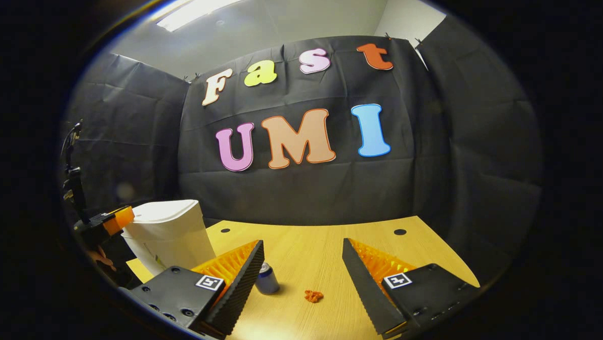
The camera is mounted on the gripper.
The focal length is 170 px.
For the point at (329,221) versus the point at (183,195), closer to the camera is the point at (329,221).
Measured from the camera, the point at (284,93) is 85.2 centimetres away.
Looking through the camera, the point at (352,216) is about 78.2 centimetres away.
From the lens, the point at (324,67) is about 79.3 centimetres away.
